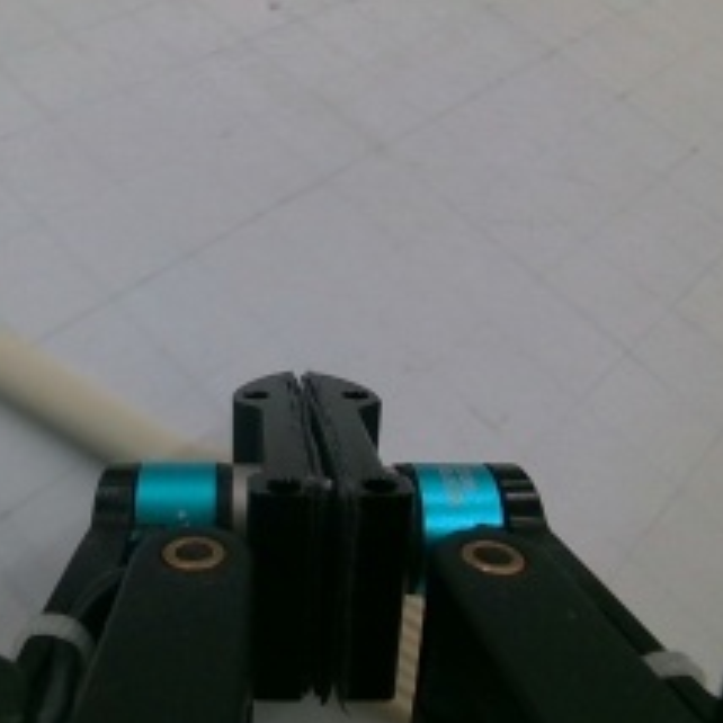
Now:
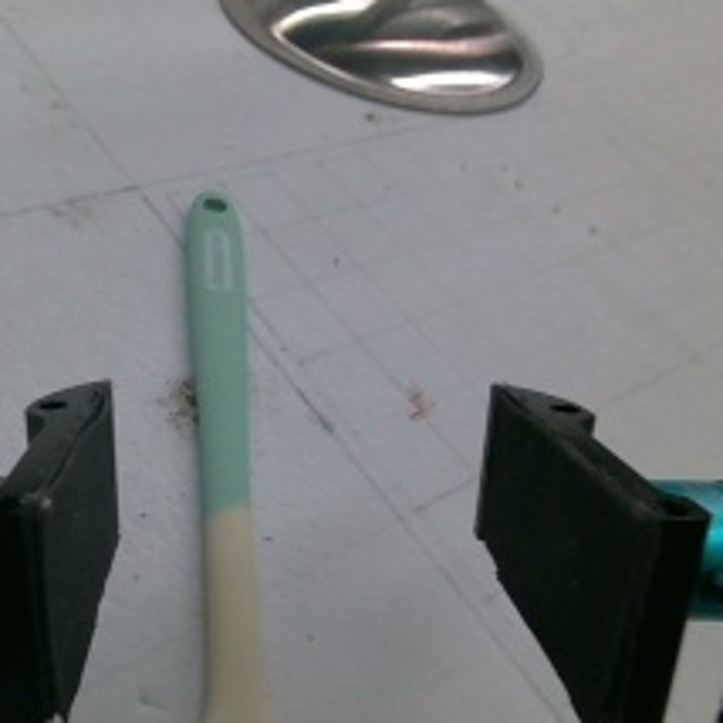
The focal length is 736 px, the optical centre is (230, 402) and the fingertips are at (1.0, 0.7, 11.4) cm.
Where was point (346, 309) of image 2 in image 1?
out of view
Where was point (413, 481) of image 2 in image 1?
out of view
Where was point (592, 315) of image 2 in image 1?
[247, 112]
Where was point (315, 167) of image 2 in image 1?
out of view
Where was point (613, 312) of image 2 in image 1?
[277, 105]
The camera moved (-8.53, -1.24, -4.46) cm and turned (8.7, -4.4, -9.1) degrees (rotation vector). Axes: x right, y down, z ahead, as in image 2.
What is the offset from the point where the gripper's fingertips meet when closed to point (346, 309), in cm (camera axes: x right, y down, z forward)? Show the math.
In image 1: out of view, so can't triangulate
Depth by eye: about 20.6 cm
Right of the camera = (x - centre x) * depth / focal length = (346 - 230) * 20.6 / 736 = 3.2 cm
Down from the camera = (y - centre y) * depth / focal length = (309 - 402) * 20.6 / 736 = -2.6 cm
From the fingertips = (right, down, depth) - fingertips = (3.2, -2.6, 20.6) - (1.0, 0.7, 11.4) = (2.2, -3.3, 9.2) cm
Between the fingers? no
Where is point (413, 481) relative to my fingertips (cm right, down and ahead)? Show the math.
In image 1: out of view, so can't triangulate
Depth by eye: about 17.3 cm
Right of the camera = (x - centre x) * depth / focal length = (413 - 230) * 17.3 / 736 = 4.3 cm
Down from the camera = (y - centre y) * depth / focal length = (481 - 402) * 17.3 / 736 = 1.9 cm
From the fingertips = (right, down, depth) - fingertips = (4.3, 1.9, 17.3) - (1.0, 0.7, 11.4) = (3.3, 1.2, 5.9) cm
Between the fingers? no
